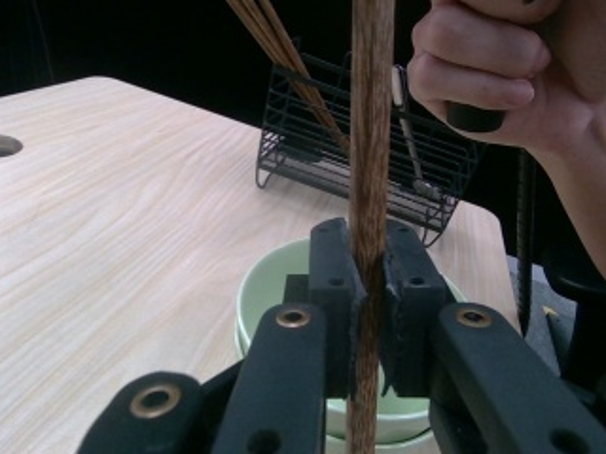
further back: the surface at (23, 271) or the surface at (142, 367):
the surface at (23, 271)
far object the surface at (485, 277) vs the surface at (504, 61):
the surface at (485, 277)
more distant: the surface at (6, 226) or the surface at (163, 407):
the surface at (6, 226)
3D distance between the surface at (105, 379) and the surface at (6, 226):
16.3 cm
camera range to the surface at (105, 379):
23.4 cm
